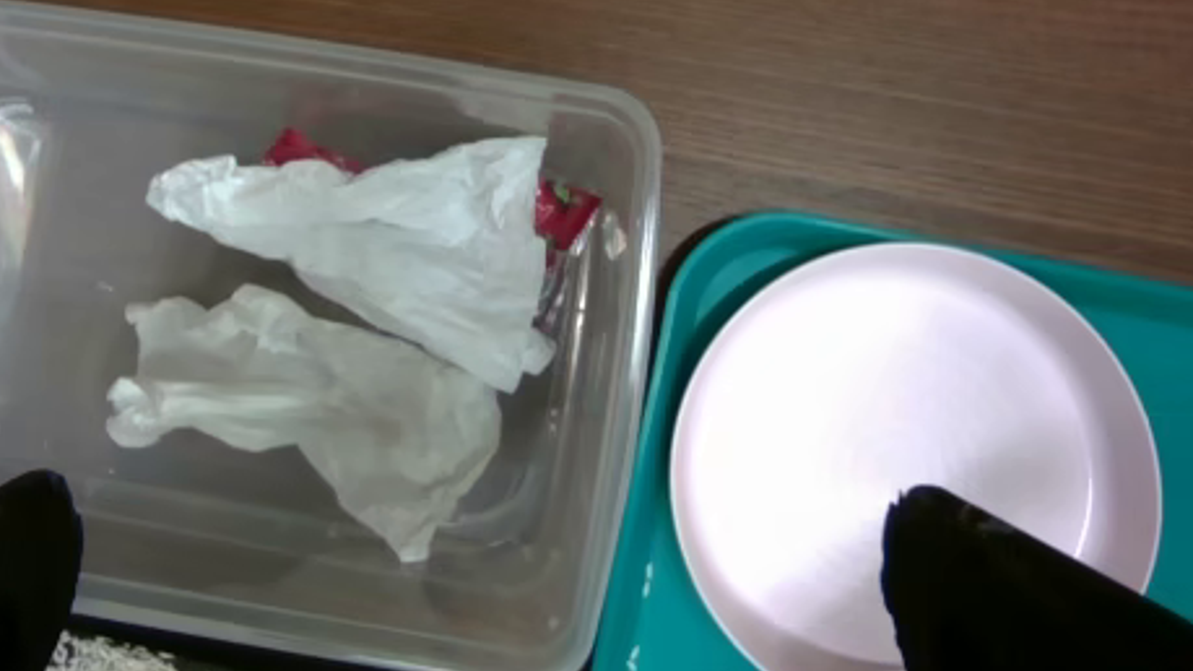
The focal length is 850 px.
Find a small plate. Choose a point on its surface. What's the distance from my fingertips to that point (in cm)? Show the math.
Where the fingertips would meet: pixel (478, 520), depth ≈ 9.5 cm
Small plate: pixel (903, 373), depth ≈ 34.4 cm
Forward = object depth − fingertip depth = 34.4 − 9.5 = 24.9 cm
Right of the fingertips ≈ 17.2 cm
Down from the fingertips ≈ 2.9 cm
Distance = √(forward² + right² + down²) = √(24.9² + 17.2² + 2.9²) = 30.4 cm
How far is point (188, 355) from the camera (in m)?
0.336
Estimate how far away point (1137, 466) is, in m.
0.325
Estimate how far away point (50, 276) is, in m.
0.374
